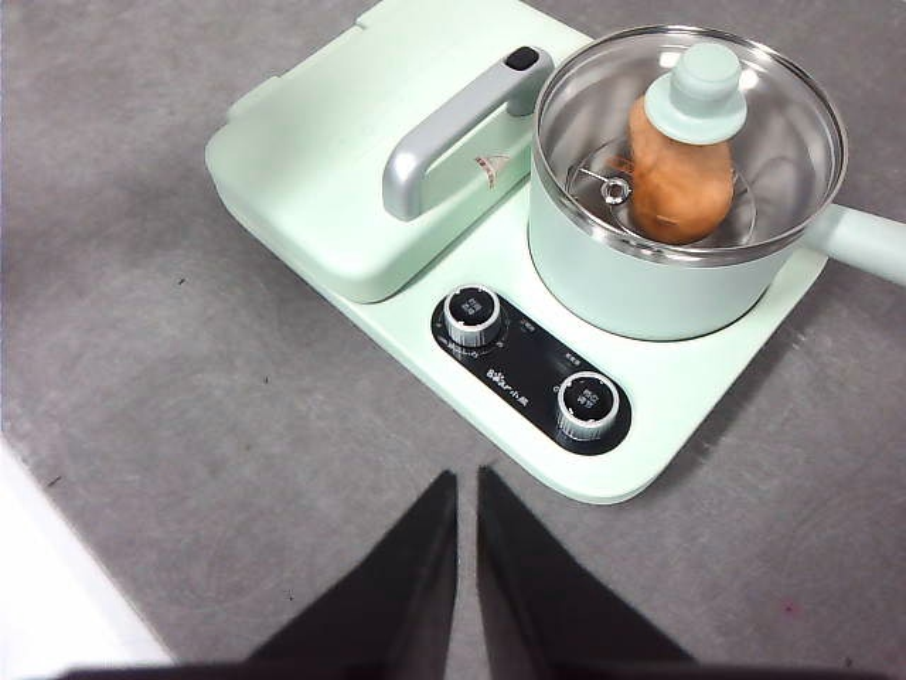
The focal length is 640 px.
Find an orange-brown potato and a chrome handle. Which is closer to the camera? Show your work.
Orange-brown potato: at (681, 180), depth ~ 32.6 cm
Chrome handle: at (514, 81), depth ~ 38.2 cm
Depths: 32.6 < 38.2
Closer to the camera: orange-brown potato
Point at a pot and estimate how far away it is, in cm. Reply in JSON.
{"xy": [637, 286], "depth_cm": 33.0}
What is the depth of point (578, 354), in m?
0.373
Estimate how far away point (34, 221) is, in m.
0.511
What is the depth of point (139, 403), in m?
0.432
